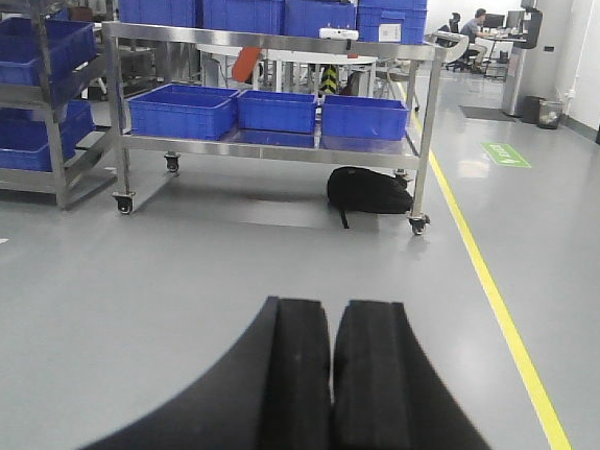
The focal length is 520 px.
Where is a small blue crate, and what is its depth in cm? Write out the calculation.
Position in the image: (176, 111)
Edge pixels: (130, 107), (236, 115)
Size in pixels = √((236 − 130)² + (115 − 107)²) = 106 px
Physical size ≈ 50.4 cm
Depth = focal length × physical size ÷ size in pixels = 520 × 50.4 ÷ 106 = 247.2 cm
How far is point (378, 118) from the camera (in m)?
2.641
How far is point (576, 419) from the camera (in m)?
1.400
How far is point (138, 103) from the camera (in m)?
2.361
